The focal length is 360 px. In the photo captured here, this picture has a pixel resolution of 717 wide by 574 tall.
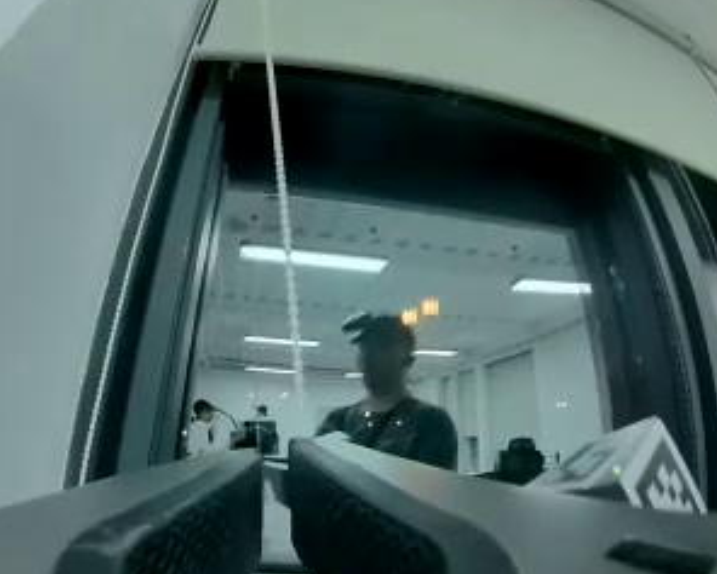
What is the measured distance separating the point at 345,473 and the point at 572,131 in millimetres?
817

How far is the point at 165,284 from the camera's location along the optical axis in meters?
0.345

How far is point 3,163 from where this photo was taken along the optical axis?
13.6 centimetres

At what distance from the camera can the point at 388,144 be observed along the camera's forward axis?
0.666 metres

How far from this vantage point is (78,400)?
0.249 metres

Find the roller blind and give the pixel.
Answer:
(459, 8)

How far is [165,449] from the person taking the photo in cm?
30.8

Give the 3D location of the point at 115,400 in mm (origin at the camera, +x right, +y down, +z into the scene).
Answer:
(-219, 110, 279)

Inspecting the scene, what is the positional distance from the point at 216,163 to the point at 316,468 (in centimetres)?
45.4

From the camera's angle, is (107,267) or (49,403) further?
(107,267)

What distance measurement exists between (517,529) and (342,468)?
0.144ft

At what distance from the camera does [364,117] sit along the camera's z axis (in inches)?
23.92

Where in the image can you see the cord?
(284, 209)

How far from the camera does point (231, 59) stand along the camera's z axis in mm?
472

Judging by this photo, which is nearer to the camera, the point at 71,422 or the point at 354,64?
the point at 71,422

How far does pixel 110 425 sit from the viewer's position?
26.9 cm

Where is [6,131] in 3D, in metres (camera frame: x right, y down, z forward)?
(-0.192, -0.089, 0.132)

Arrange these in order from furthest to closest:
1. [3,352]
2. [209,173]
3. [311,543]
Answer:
[209,173] → [3,352] → [311,543]

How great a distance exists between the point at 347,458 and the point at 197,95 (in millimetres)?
524
